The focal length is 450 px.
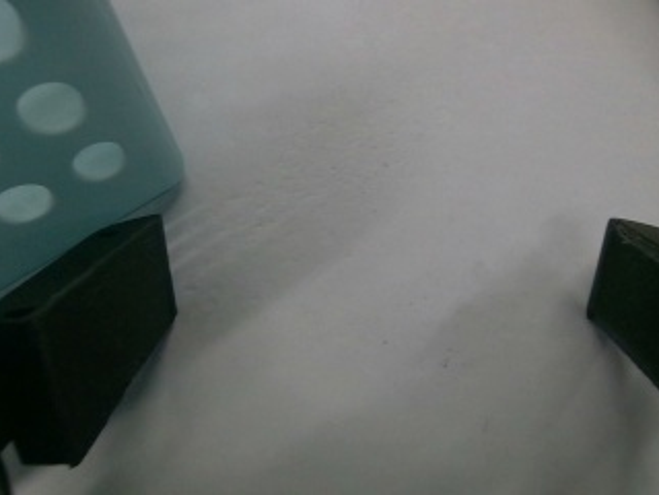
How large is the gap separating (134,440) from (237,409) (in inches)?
0.80

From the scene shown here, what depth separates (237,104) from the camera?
12.1cm

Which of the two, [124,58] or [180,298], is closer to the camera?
[124,58]

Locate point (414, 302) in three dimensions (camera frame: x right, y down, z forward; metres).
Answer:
(0.019, 0.012, 0.098)

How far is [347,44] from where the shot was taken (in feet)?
0.424

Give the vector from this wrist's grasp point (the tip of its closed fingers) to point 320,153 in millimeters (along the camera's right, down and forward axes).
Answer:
(-13, -19, 7)

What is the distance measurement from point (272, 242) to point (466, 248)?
4.5 cm

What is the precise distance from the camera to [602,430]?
0.283 feet

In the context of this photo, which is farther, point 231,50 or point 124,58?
point 231,50

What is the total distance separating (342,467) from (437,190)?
0.065 meters

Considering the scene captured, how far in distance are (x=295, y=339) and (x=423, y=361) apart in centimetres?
2.7

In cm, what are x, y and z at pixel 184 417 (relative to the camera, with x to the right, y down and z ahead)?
(-2.9, 3.4, 9.0)

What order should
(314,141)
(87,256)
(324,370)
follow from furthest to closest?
(314,141) → (324,370) → (87,256)

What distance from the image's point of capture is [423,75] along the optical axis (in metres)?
0.124

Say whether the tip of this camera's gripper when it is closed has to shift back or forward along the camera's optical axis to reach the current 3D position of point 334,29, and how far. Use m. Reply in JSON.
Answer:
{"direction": "forward", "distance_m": 0.024}

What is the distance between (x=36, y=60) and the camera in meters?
0.064

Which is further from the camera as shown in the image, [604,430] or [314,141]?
[314,141]

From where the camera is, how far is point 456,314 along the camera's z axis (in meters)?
0.096

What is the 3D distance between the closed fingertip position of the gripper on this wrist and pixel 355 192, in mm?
10

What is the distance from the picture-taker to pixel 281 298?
0.099 meters

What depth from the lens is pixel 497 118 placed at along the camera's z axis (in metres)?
0.117

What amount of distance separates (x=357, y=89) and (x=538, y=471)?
100 mm

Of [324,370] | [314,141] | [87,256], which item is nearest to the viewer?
[87,256]

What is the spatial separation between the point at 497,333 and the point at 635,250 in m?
0.032

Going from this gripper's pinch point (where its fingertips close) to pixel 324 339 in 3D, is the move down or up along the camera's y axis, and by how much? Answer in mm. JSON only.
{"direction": "down", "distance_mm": 24}

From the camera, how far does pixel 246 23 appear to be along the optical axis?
13.3 centimetres

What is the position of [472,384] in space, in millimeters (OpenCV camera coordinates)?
(30, 28, 91)
